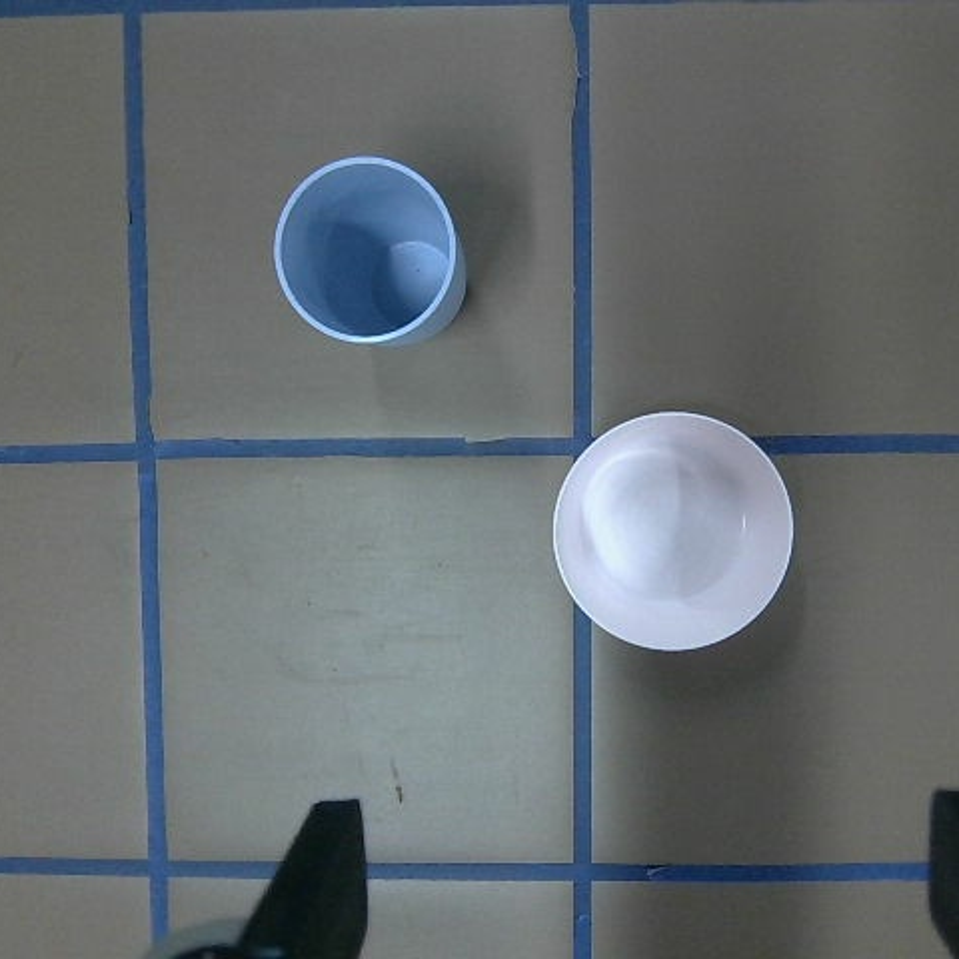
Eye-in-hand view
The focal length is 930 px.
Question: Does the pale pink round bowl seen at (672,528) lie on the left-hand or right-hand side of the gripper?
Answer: right

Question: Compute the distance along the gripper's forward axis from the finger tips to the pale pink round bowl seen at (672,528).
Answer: 345 mm

